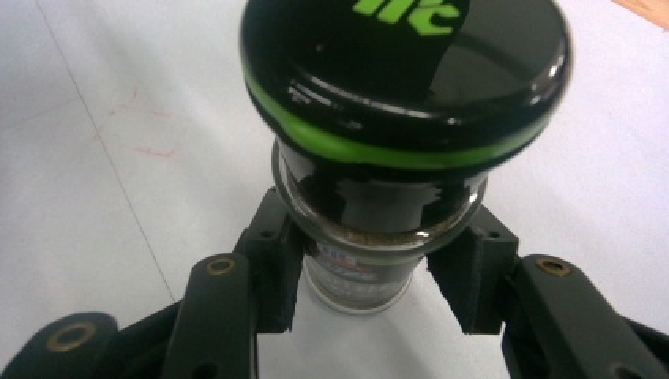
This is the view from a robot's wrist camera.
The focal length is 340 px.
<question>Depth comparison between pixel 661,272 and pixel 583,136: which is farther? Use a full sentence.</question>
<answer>Comparing how far pixel 661,272 and pixel 583,136 are from the camera, the farther is pixel 583,136.</answer>
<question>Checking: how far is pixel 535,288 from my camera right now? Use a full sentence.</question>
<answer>The distance from the camera to pixel 535,288 is 5.8 cm.</answer>
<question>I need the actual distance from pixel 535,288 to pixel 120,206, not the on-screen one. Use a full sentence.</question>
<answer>A string stretched from pixel 535,288 to pixel 120,206 would measure 15.7 cm.</answer>
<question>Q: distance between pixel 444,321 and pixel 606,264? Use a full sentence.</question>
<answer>Measured in 3D, the distance from pixel 444,321 to pixel 606,264 is 7.1 cm.</answer>
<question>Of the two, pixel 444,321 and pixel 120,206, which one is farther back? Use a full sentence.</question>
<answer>Comparing pixel 444,321 with pixel 120,206, the object at greater depth is pixel 120,206.</answer>
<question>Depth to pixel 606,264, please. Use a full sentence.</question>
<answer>Pixel 606,264 has a depth from the camera of 13.6 cm.</answer>
